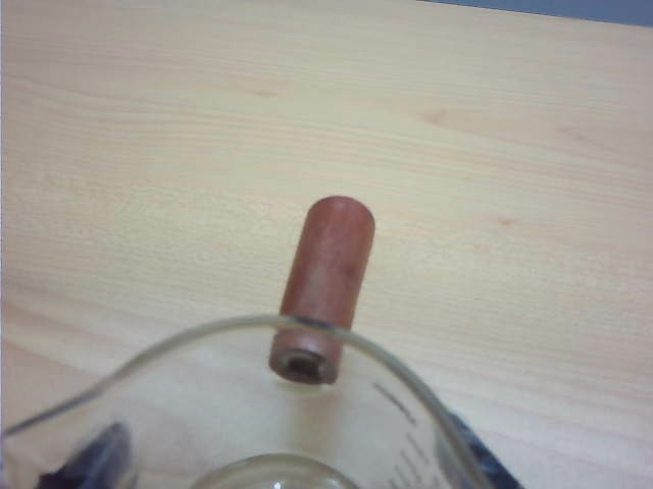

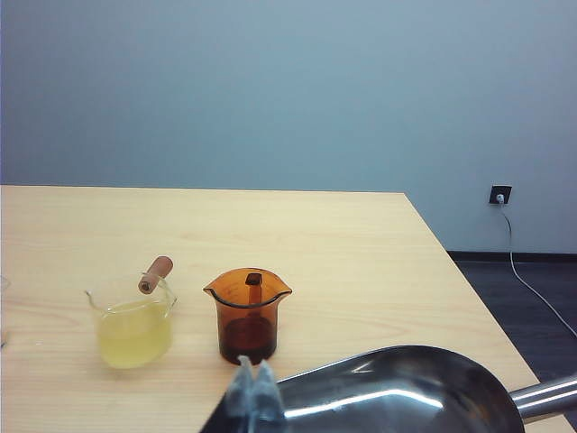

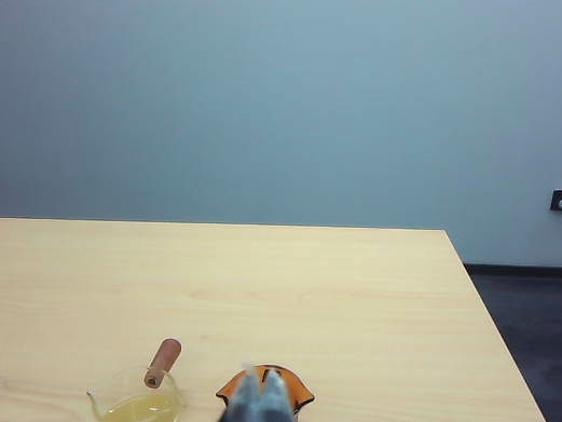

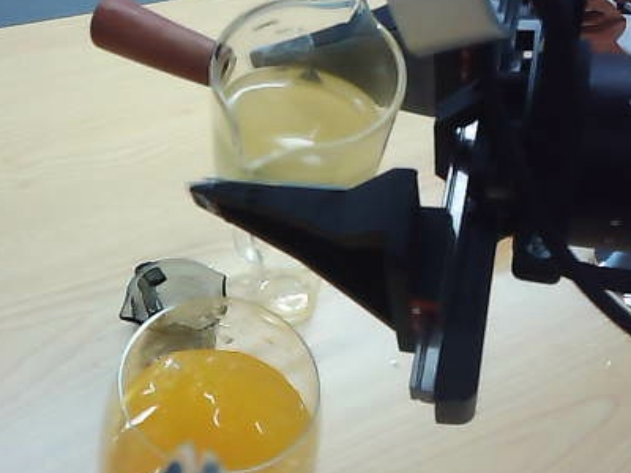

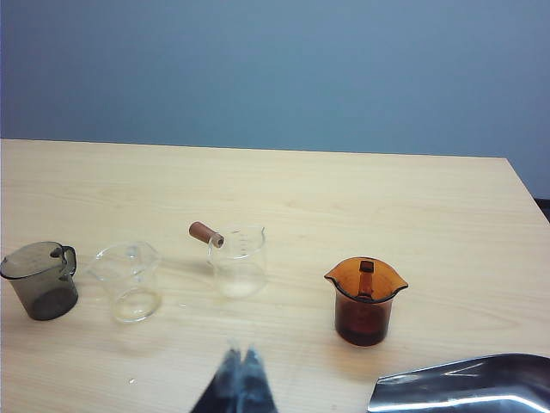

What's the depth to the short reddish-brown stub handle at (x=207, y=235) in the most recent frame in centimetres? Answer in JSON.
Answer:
{"value_cm": 44.1}
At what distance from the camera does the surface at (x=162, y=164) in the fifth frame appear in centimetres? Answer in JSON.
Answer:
{"value_cm": 71.0}
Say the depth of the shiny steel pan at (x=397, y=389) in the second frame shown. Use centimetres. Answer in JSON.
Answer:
{"value_cm": 28.7}
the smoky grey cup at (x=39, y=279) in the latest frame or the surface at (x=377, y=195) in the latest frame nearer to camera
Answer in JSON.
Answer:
{"value": "smoky grey cup at (x=39, y=279) in the latest frame"}
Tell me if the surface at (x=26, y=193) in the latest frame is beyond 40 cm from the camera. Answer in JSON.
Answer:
{"value": true}
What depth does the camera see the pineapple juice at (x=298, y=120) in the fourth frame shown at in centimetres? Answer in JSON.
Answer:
{"value_cm": 21.5}
